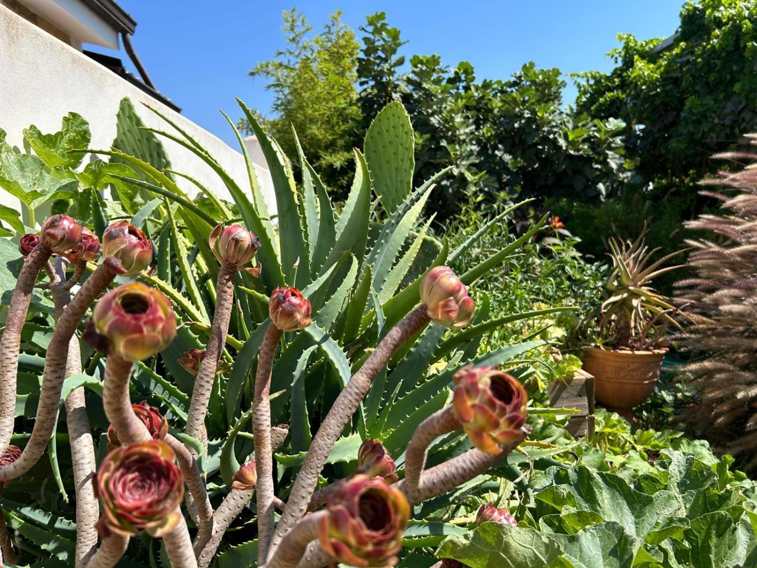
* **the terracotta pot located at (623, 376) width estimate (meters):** 0.35
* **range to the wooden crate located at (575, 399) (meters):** 2.71
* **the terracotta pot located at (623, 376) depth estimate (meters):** 3.29
